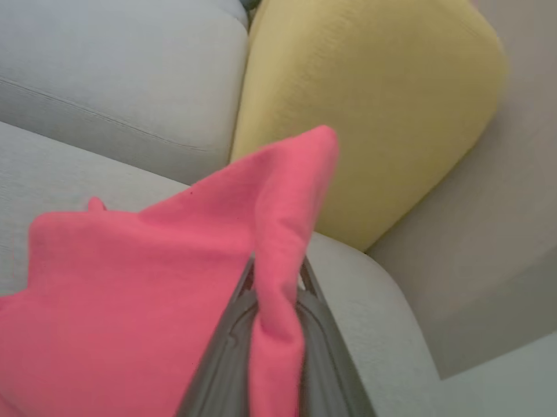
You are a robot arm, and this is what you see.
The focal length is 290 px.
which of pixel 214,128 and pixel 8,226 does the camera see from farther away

Pixel 214,128

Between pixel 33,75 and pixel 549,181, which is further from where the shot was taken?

Pixel 33,75

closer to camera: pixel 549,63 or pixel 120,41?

Pixel 549,63

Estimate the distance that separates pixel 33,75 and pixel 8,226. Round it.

About 33 centimetres

